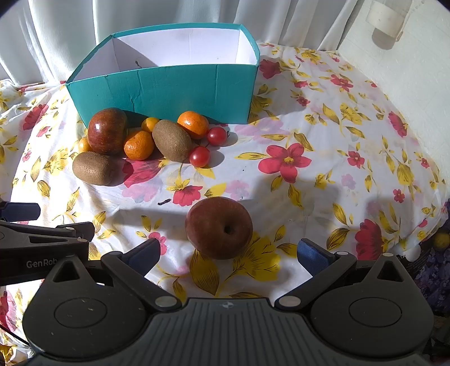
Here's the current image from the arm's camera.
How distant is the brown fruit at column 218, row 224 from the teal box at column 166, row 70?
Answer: 8 inches or so.
